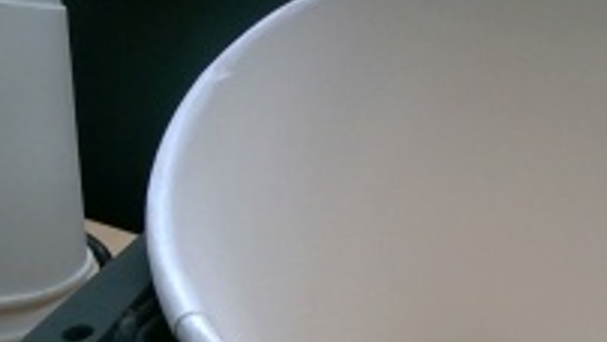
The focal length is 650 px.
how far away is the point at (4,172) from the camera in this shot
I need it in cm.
As far as I can tell, the point at (4,172) is 23.7 centimeters from the camera.
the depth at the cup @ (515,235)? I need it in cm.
In camera coordinates, the cup @ (515,235) has a depth of 11.0 centimeters.
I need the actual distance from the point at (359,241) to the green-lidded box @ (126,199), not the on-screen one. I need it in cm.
I can't find the green-lidded box in this picture.
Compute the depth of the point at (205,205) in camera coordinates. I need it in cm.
The point at (205,205) has a depth from the camera of 8.5 centimeters.
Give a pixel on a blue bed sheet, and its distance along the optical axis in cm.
I can't tell, because I don't see any blue bed sheet.
